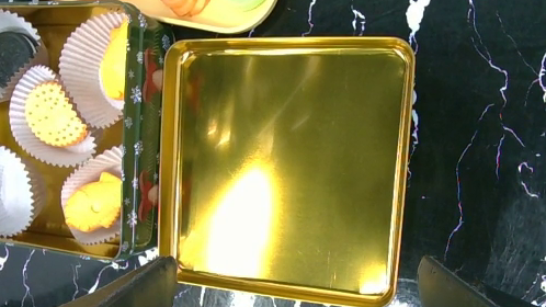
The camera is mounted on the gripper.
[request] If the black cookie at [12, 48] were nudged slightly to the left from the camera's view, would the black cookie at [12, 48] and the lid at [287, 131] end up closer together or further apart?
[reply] further apart
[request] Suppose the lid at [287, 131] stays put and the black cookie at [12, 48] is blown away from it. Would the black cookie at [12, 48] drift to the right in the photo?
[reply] no
